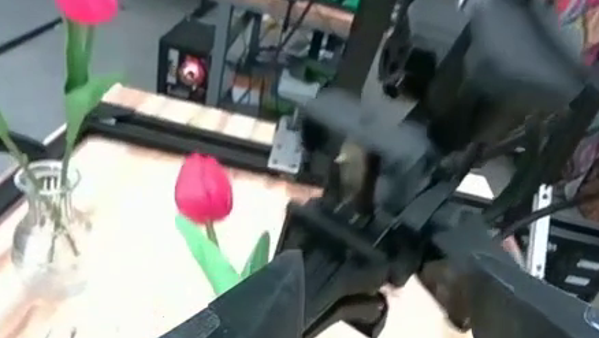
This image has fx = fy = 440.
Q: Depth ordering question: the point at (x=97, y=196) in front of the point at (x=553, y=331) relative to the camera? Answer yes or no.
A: No.
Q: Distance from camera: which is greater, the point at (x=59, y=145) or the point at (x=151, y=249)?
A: The point at (x=59, y=145).
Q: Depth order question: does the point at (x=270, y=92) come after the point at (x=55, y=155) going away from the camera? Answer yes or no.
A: Yes.
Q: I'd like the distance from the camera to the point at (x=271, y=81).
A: 95.9 in.
